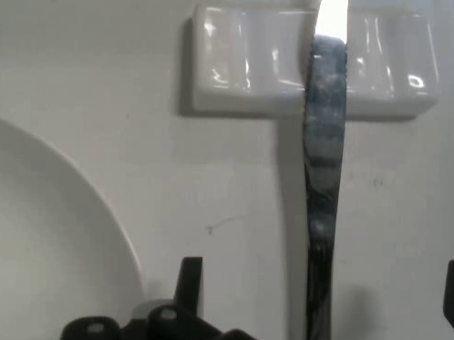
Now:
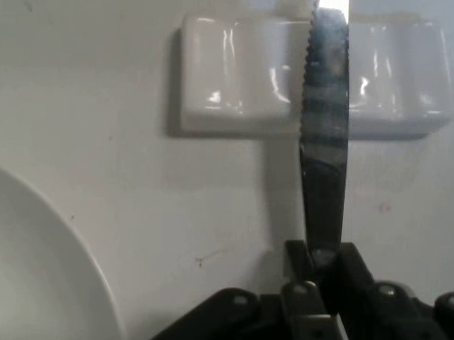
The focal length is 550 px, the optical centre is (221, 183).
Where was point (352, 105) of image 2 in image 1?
[349, 87]
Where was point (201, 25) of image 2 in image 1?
[210, 14]
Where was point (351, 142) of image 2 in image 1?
[347, 122]
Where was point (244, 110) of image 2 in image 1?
[252, 91]
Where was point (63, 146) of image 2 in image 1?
[85, 124]
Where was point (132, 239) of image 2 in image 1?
[149, 209]
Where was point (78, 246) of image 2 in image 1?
[104, 211]
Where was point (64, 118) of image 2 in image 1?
[86, 98]
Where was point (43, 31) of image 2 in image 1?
[66, 20]
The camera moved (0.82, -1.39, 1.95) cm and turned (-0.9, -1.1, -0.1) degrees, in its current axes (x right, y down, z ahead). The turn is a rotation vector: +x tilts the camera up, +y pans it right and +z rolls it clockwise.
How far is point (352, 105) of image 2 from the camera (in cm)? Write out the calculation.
In image 1: (349, 87)
Lens distortion: small
With the camera's turn undone = (349, 87) rotated by (0.9, 1.1, 0.1) degrees = (361, 78)
Parallax in y = 78 − 105 = -27 px
Pixels from centre = 78 − 183 = -105 px
Depth = (focal length × move down − pixels from centre × move ahead) ÷ parallax = (550 × (-1.39) − (-105) × 1.95) ÷ (-27) = (-764.5 − (-204.75)) ÷ (-27) = -559.75 ÷ (-27) = 20.7 cm
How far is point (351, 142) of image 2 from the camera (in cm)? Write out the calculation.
In image 1: (347, 122)
Lens distortion: small
With the camera's turn undone = (347, 122) rotated by (0.9, 1.1, 0.1) degrees = (359, 113)
Parallax in y = 113 − 142 = -29 px
Pixels from centre = 113 − 183 = -70 px
Depth = (focal length × move down − pixels from centre × move ahead) ÷ parallax = (550 × (-1.39) − (-70) × 1.95) ÷ (-29) = (-764.5 − (-136.5)) ÷ (-29) = -628 ÷ (-29) = 21.7 cm
